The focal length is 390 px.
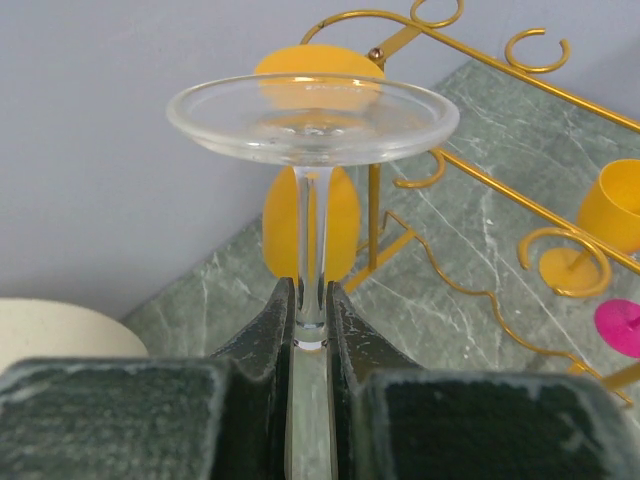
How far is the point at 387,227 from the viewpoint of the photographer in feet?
1.886

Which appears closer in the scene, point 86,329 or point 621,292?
point 86,329

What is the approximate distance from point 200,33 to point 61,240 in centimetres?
24.6

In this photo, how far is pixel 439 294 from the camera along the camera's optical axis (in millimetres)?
510

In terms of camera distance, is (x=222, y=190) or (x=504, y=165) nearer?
(x=222, y=190)

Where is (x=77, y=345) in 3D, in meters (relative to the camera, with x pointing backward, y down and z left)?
(-0.290, 0.077, 0.181)

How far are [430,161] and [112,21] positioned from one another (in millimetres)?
485

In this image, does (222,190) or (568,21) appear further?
(568,21)

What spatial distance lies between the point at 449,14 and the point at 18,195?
650 millimetres

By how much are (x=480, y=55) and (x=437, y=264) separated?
1.114 ft

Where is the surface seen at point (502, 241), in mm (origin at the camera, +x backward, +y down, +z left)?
(-549, -2, -258)

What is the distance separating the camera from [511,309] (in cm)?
49.2

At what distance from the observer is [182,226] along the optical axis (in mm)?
505

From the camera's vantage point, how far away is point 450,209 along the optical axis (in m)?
0.585

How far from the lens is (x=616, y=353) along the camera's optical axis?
17.91 inches

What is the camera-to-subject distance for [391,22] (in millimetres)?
549

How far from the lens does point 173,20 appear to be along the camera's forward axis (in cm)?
34.0
